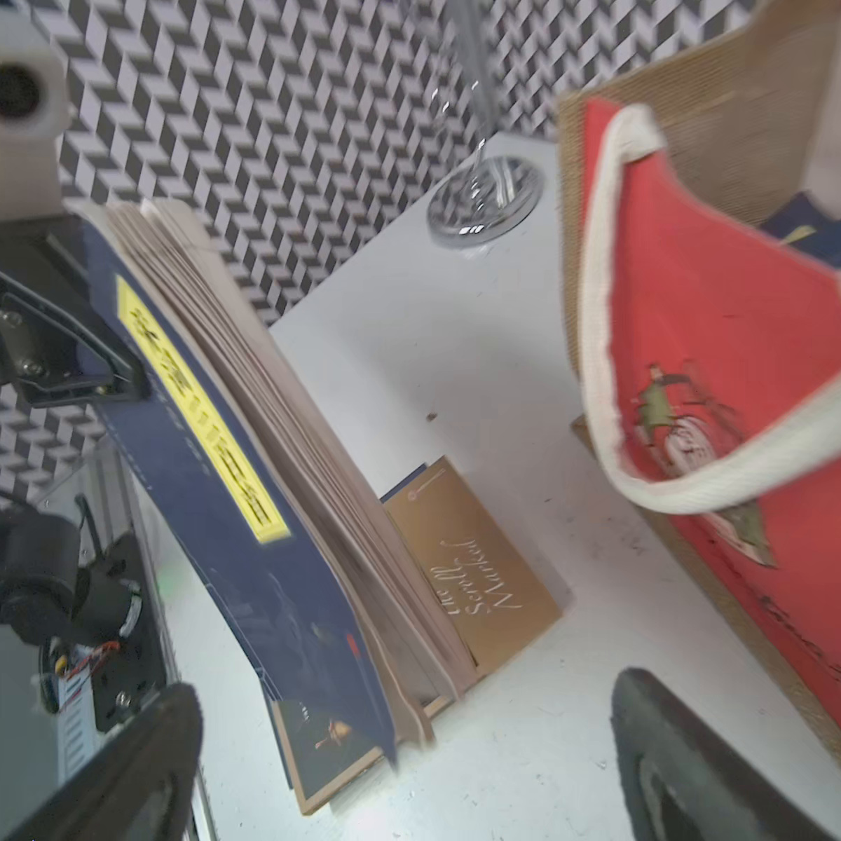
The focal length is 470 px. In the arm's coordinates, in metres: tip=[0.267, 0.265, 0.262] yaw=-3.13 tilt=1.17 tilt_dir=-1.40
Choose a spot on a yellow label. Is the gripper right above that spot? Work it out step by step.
Yellow label: pixel (236, 471)
Where the gripper would land: (522, 798)
Error right in the image ~ -0.050 m
Error up in the image ~ 0.071 m
Image right, in the arm's axes = (cos(yaw), sin(yaw)) = (cos(-3.13), sin(-3.13)) = (-1.000, -0.012)
Image up, in the arm's axes = (-sin(yaw), cos(yaw)) = (0.012, -1.000)
Move = error right * image right + error up * image up = -0.050 * (-1.000, -0.012) + 0.071 * (0.012, -1.000) = (0.051, -0.070) m
Goal = tip + move = (0.267, 0.265) + (0.051, -0.070) = (0.318, 0.195) m
Length of the move = sqrt(0.051**2 + (-0.070)**2) = 0.087 m
Lined up (within 0.02 m)? 0.087 >= 0.02, so no
